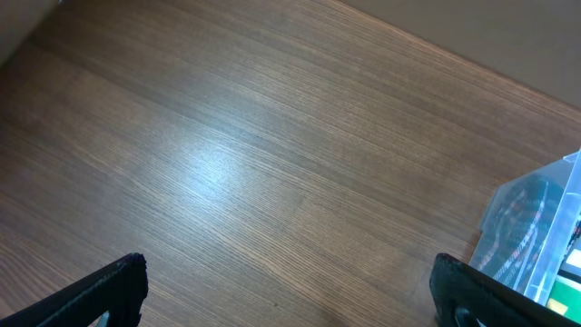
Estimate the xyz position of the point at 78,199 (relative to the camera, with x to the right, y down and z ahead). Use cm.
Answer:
(-27.1, 4.5, 37.2)

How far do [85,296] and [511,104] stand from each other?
19.38 inches

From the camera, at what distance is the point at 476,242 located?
1.154ft

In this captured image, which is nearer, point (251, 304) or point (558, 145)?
point (251, 304)

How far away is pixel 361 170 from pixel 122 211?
0.307 metres

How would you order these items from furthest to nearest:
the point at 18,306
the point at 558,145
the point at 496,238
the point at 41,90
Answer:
the point at 41,90 > the point at 558,145 > the point at 18,306 > the point at 496,238

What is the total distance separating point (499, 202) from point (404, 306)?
0.550ft

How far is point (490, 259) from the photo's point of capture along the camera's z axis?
0.303 meters

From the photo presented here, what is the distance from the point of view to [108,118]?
0.400 meters

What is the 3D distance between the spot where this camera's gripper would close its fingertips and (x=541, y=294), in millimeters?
227

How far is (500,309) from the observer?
0.065m

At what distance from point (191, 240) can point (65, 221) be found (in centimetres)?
16.2

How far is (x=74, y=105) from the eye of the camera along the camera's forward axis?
1.334 feet

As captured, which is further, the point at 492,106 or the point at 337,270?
the point at 492,106

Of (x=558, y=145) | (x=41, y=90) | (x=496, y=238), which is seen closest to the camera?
(x=496, y=238)

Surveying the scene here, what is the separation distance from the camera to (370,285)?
1.122ft

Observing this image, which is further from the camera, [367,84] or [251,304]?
[367,84]

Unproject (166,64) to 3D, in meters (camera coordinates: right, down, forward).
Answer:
(-0.180, -0.144, 0.422)

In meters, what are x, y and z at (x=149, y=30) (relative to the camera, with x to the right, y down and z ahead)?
(-0.213, -0.200, 0.438)

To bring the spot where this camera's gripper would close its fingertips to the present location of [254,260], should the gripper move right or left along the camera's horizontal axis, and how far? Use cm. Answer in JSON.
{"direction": "left", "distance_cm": 4.3}

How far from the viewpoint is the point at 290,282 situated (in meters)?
0.344

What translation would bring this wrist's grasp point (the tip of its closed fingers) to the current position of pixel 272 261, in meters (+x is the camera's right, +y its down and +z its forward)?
(-0.021, 0.081, 0.255)

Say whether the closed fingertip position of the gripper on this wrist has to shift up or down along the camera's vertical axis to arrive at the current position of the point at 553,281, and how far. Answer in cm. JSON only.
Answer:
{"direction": "down", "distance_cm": 5.2}

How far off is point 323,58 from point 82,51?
0.355 metres

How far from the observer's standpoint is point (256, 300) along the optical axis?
33.9 cm

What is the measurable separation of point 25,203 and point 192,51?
0.966 ft

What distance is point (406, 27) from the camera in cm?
42.7
